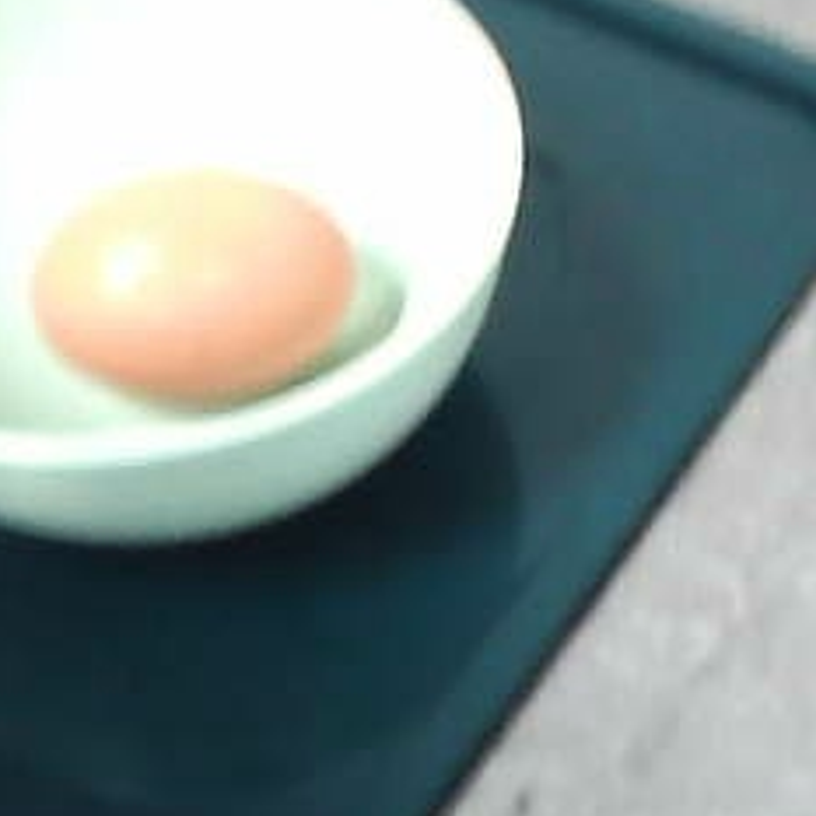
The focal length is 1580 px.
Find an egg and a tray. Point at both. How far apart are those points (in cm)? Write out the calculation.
Egg: at (187, 285), depth ≈ 28.0 cm
Tray: at (124, 782), depth ≈ 27.1 cm
Gap across the image ≈ 8.7 cm
Depth gap = 28.0 - 27.1 = 0.9 cm
Straight-line distance = sqrt(gap across the image^2 + depth gap^2) = sqrt(8.7^2 + 0.9^2) = 8.7 cm
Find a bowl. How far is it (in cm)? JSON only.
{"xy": [47, 57], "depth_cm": 31.0}
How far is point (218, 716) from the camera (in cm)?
27.9
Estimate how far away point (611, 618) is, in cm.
29.8
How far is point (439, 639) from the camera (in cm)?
28.9
